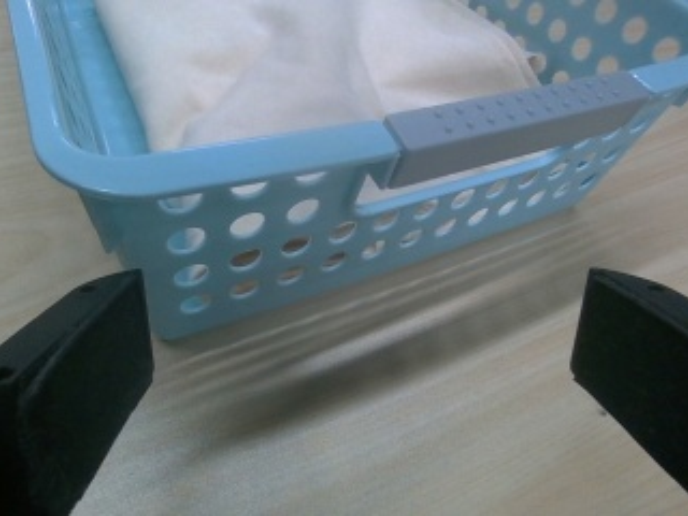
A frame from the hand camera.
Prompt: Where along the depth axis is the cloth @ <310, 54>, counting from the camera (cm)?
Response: 19

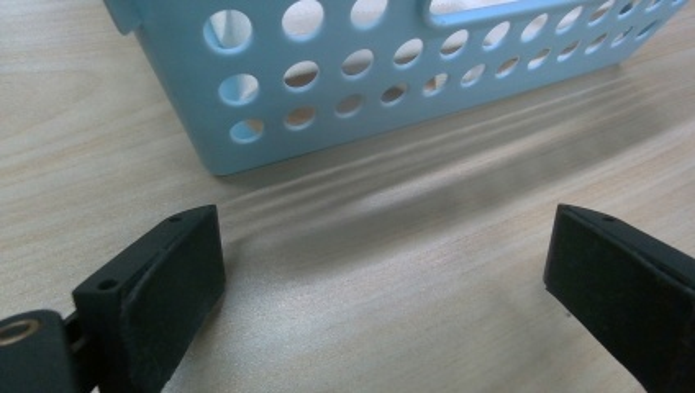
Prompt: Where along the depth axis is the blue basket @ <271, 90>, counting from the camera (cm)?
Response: 9

